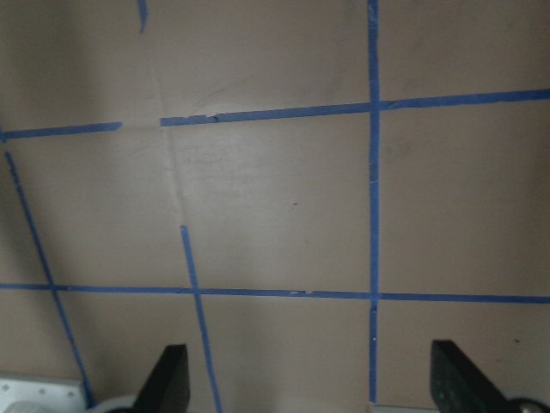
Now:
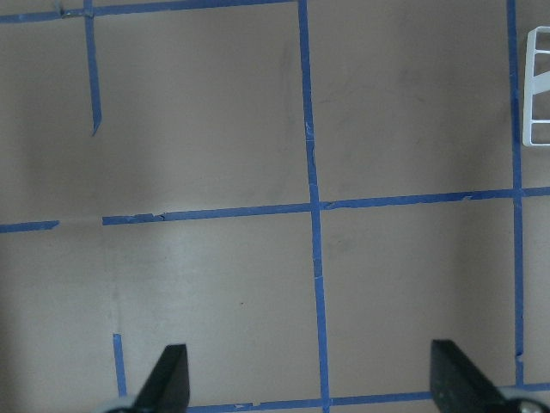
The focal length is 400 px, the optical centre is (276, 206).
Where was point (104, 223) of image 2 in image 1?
[162, 124]
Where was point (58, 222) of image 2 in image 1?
[121, 123]
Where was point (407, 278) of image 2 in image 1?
[473, 185]
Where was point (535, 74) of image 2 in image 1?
out of view
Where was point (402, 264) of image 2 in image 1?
[469, 171]
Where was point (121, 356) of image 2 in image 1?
[189, 245]
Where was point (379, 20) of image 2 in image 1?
out of view
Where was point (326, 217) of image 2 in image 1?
[386, 118]
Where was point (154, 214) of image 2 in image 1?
[207, 115]
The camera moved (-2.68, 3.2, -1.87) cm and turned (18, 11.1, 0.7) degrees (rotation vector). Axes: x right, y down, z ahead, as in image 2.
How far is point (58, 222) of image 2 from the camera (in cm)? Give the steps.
In image 1: (121, 123)
Lens distortion: small
With the camera's turn undone = (121, 123) rotated by (-18, -11.1, -0.7) degrees = (26, 251)
Shift in x = 26 − 58 = -32 px
Pixels from centre = 26 − 276 = -250 px
Depth = (focal length × move right − pixels from centre × move ahead) / shift = (400 × (-2.68) − (-250) × (-1.87)) / (-32) = (-1072 − 467.5) / (-32) = -1539.5 / (-32) = 48.1 cm
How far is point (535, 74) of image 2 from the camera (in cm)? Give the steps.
In image 1: out of view, so can't triangulate
Depth by eye ≈ 45.7 cm
